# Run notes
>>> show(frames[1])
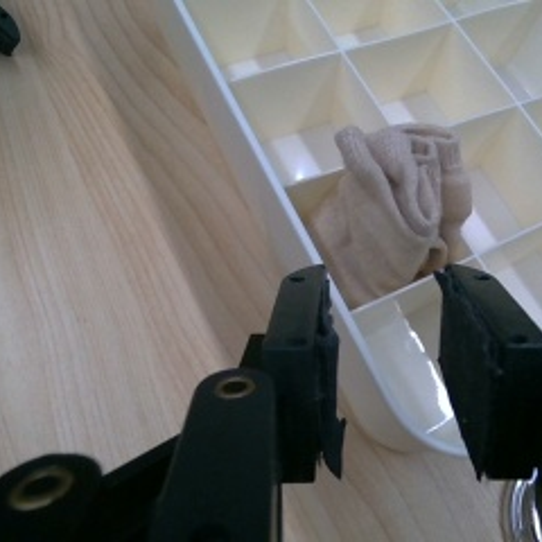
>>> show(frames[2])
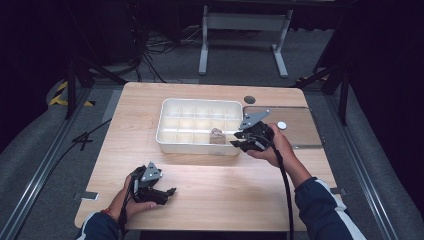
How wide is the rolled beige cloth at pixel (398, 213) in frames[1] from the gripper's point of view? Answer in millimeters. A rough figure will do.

63

